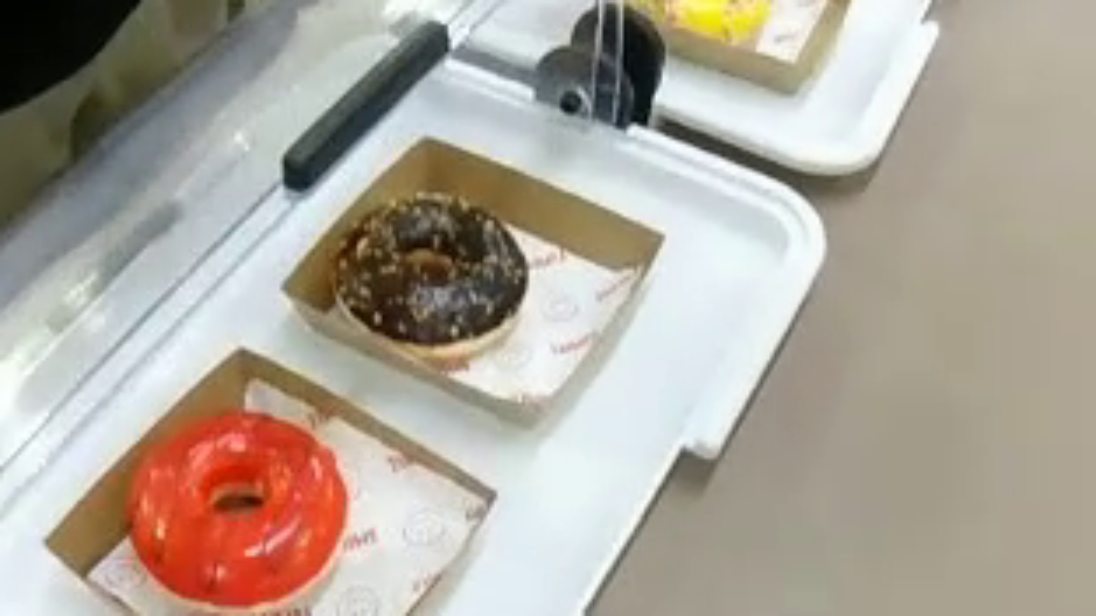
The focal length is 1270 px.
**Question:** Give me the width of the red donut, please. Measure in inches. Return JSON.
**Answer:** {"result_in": 3.6}

